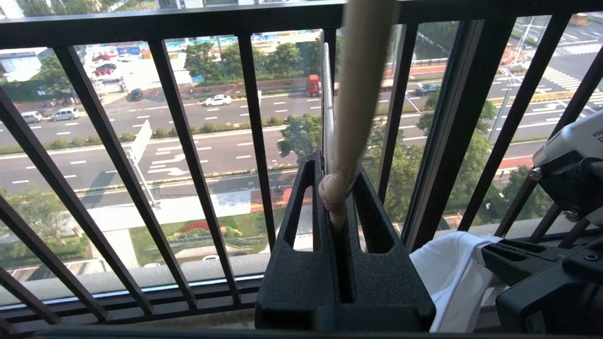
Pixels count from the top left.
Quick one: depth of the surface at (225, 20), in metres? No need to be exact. 0.36
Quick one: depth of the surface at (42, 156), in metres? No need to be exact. 0.46
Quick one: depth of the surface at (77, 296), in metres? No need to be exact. 0.67
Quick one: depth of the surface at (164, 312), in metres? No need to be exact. 0.73
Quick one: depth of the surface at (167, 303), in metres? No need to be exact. 0.75
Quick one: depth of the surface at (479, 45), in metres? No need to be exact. 0.42
